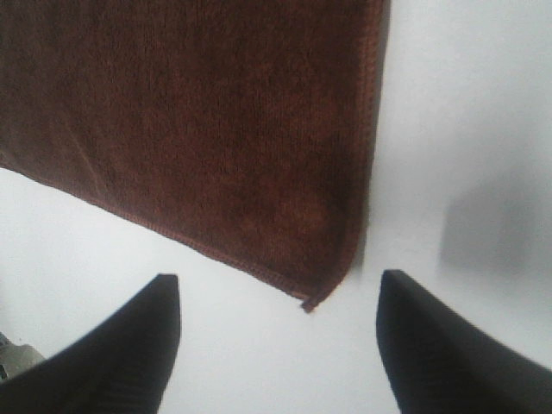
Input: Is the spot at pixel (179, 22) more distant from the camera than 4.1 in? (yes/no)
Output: yes
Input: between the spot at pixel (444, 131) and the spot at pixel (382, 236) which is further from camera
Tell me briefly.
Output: The spot at pixel (382, 236), I'd say.
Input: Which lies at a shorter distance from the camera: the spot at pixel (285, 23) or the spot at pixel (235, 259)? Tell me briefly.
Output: That's the spot at pixel (285, 23).
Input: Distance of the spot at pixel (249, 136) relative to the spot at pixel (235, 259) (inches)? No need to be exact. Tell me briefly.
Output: The distance is about 2 in.
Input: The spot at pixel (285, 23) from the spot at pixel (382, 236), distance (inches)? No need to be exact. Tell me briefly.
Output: Roughly 3 in.
